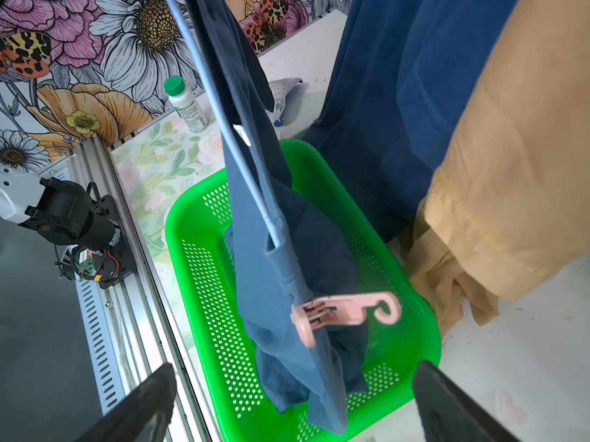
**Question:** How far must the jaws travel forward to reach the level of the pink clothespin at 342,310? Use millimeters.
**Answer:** 37 millimeters from the fingertips.

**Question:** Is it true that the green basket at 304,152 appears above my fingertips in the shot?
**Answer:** Yes.

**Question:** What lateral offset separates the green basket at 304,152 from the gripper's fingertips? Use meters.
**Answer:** Best guess: 0.012 meters right.

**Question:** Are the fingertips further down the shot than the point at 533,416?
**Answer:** No.

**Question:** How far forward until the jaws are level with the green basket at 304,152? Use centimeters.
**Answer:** That'd be 34.7 centimeters.

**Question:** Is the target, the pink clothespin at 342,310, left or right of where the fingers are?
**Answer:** Right, that's it.

